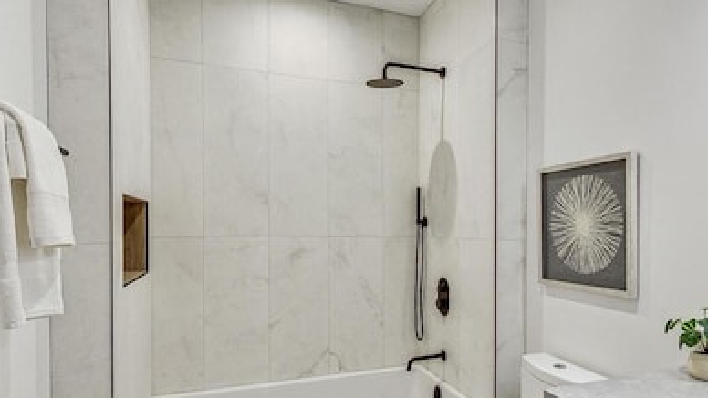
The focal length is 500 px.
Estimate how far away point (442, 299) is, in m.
2.877
